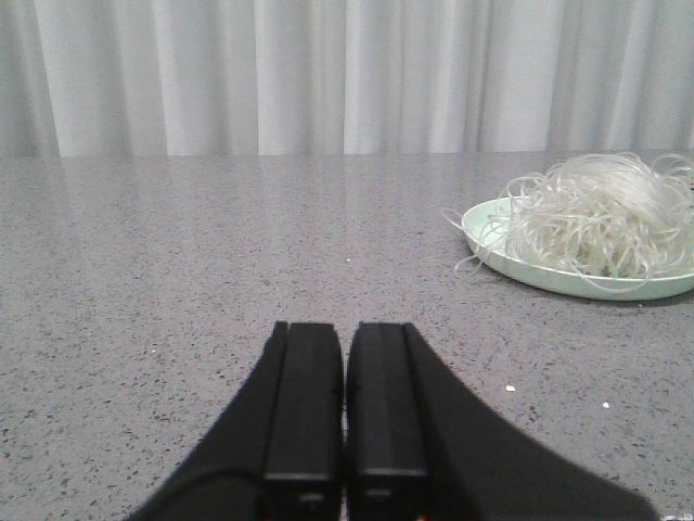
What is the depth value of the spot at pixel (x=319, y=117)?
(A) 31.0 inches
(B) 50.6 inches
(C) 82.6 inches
A
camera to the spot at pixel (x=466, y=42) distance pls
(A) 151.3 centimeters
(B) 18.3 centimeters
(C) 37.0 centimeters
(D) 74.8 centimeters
D
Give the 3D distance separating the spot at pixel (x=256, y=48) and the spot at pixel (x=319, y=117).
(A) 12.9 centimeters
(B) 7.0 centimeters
A
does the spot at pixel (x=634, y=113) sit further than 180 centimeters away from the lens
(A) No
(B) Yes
A
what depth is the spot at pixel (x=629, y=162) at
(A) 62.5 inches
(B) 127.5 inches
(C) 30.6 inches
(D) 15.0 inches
D
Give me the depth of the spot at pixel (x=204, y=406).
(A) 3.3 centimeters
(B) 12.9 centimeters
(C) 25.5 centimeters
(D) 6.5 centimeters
C
